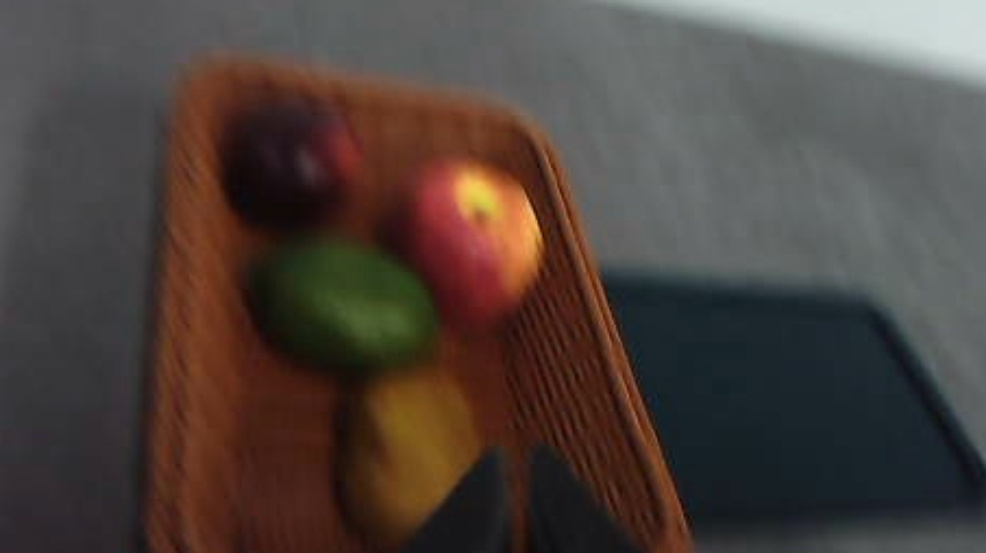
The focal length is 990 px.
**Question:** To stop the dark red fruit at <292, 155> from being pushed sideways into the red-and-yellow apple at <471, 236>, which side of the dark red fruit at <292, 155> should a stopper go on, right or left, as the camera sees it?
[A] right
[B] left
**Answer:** A

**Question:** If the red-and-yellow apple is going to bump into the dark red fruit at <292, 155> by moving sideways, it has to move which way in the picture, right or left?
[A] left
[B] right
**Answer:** A

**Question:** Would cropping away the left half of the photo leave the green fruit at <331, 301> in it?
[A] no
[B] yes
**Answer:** A

